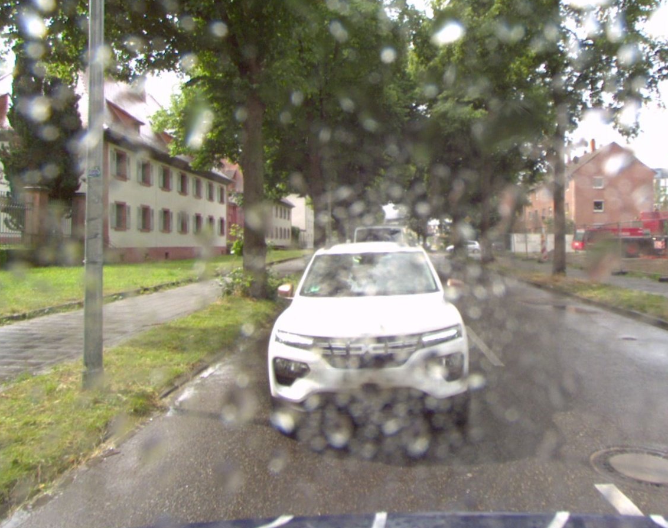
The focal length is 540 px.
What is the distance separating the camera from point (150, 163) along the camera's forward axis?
1408 inches

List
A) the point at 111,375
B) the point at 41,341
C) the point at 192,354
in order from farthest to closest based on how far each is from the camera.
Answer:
1. the point at 41,341
2. the point at 192,354
3. the point at 111,375

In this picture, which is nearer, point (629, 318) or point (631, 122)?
point (629, 318)

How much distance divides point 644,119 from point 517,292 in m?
7.59

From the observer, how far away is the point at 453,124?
25.6 m

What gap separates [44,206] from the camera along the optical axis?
24980 millimetres

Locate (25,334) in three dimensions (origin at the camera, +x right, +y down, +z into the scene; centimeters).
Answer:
(-489, 111, 920)

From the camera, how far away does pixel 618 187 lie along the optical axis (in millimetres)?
59885

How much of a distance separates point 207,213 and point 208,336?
3853 cm

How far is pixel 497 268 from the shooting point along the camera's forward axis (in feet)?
84.8

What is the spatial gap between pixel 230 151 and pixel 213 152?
371 centimetres

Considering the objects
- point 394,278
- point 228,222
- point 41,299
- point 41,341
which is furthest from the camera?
point 228,222

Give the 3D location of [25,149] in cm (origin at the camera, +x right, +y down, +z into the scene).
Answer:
(-1401, -532, 2604)

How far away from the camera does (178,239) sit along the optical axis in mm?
40296

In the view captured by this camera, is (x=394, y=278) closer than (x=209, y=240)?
Yes

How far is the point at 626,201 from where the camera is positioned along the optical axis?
59.8 m

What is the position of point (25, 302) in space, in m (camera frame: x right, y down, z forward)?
(-6.49, 0.80, 12.16)

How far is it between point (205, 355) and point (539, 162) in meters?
24.4

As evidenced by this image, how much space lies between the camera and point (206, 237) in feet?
152

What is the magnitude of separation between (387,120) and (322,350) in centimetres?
2469

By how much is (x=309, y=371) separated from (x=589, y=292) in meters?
12.2

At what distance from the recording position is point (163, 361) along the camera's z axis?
7393 mm

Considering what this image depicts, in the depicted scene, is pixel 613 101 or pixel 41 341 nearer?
pixel 41 341
